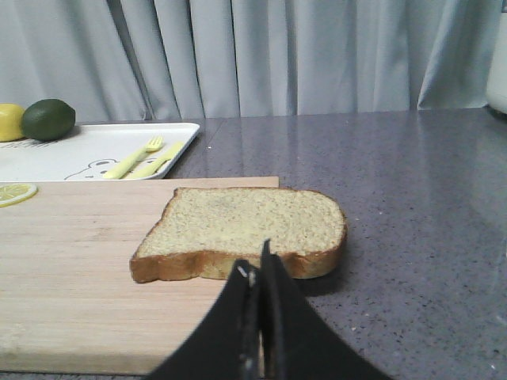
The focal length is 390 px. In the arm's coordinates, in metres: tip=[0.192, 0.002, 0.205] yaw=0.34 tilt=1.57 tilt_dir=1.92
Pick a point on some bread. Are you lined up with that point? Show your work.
Bread: pixel (208, 227)
Where the gripper would land if lowered straight down: below the picture
Offset right in the picture ≈ -0.040 m
Offset up in the picture ≈ 0.154 m
Picture right, in the arm's axes = (cos(yaw), sin(yaw)) = (cos(0.34), sin(0.34)) = (0.943, 0.333)
Picture up, in the arm's axes = (-sin(yaw), cos(yaw)) = (-0.333, 0.943)
Move = offset right × picture right + offset up × picture up = -0.040 × (0.943, 0.333) + 0.154 × (-0.333, 0.943) = (-0.089, 0.132) m
Goal = tip + move = (0.192, 0.002) + (-0.089, 0.132) = (0.103, 0.134) m
Distance to move = √((-0.089)² + 0.132²) = 0.159 m
Lined up (within 0.02 m)? 0.159 ≥ 0.02, so no
